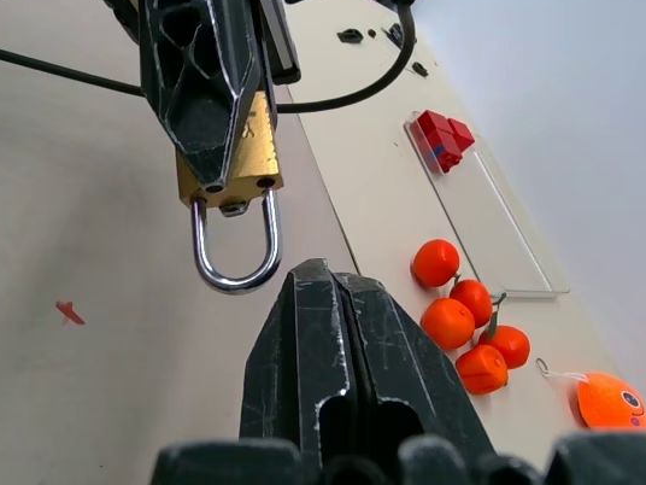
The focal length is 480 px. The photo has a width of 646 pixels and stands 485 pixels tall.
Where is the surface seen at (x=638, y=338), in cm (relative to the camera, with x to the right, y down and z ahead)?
(35.0, 10.7, 54.2)

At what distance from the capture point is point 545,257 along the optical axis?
0.597 meters

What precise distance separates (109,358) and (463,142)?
48.6 centimetres

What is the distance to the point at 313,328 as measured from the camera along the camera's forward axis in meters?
0.069

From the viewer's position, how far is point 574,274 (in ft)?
1.956

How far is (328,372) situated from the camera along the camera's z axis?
63 millimetres

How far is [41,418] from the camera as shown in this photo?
191 mm

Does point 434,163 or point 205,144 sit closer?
point 205,144

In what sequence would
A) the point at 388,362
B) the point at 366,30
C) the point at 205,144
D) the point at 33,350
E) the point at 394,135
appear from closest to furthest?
the point at 388,362, the point at 205,144, the point at 33,350, the point at 394,135, the point at 366,30

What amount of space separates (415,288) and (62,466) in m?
0.285

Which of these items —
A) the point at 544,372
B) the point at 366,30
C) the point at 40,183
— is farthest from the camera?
the point at 366,30

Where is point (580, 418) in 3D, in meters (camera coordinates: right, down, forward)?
(0.235, 0.161, 0.442)

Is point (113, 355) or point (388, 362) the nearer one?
point (388, 362)

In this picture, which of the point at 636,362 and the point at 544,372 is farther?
the point at 636,362

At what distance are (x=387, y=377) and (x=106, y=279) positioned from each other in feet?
0.709

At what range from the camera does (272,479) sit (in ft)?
0.153

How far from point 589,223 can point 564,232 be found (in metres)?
0.029

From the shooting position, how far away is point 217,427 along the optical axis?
23.8 cm

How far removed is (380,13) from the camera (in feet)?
2.443

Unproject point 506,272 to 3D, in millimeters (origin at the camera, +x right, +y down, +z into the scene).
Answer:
(194, 31, 512)

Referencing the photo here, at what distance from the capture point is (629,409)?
0.422m

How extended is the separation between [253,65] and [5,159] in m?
0.207

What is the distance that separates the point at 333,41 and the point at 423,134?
0.160 m
